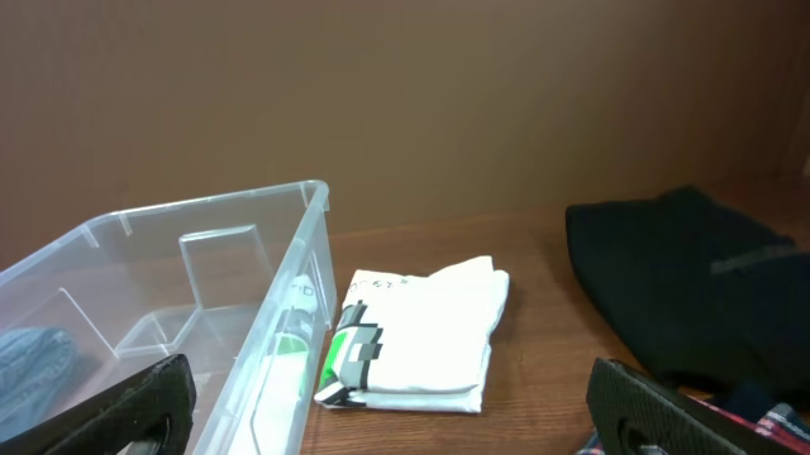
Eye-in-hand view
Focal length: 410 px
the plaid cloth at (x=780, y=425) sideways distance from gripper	Right: 8.0in
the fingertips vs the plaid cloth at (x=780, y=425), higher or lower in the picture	Higher
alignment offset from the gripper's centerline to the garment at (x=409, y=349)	Right: 0.2in, then down: 6.2in
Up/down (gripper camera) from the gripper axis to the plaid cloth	Down
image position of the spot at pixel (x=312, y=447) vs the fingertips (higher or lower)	Lower
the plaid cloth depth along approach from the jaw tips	3.3in
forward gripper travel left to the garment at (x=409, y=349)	7.4in
